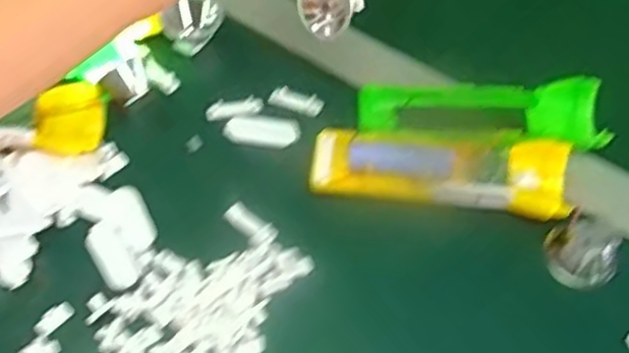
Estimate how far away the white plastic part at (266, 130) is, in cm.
49.1
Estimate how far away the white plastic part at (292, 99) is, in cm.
50.2
